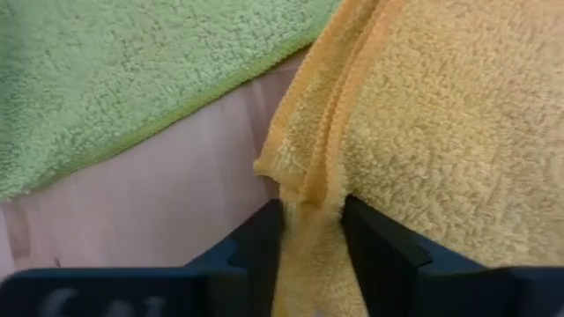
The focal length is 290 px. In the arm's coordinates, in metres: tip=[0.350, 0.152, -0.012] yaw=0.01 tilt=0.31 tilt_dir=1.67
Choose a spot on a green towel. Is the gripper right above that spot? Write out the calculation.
Green towel: at (115, 65)
Going straight down, the gripper lands at: (310, 211)
Error right in the image ≈ -0.070 m
Error up in the image ≈ 0.055 m
Image right, in the arm's axes = (cos(yaw), sin(yaw)) = (cos(0.01), sin(0.01)) = (1.000, 0.010)
Image up, in the arm's axes = (-sin(yaw), cos(yaw)) = (-0.010, 1.000)
Move = error right × image right + error up × image up = -0.070 × (1.000, 0.010) + 0.055 × (-0.010, 1.000) = (-0.071, 0.054) m
New position = tip + move = (0.350, 0.152) + (-0.071, 0.054) = (0.279, 0.206) m
Length of the move = √((-0.071)² + 0.054²) = 0.089 m
Lined up (within 0.02 m)? 0.089 ≥ 0.02, so no
